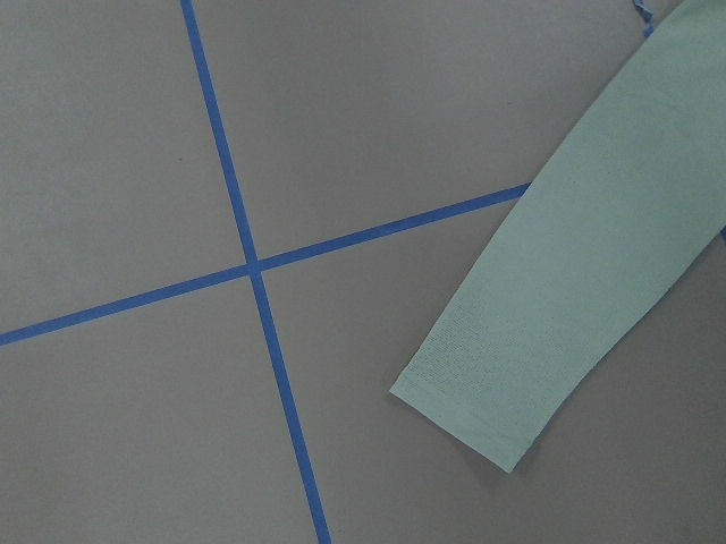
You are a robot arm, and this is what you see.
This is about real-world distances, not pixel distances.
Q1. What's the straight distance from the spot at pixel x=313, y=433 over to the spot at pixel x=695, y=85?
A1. 17.6 in

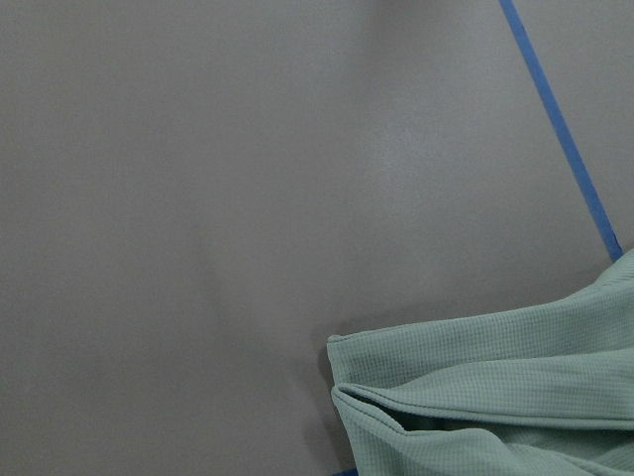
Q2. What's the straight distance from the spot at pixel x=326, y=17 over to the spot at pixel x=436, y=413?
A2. 9.8 in

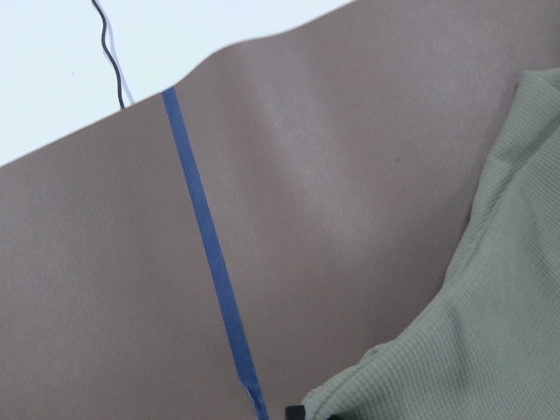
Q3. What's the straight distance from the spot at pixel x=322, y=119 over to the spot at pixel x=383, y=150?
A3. 1.7 in

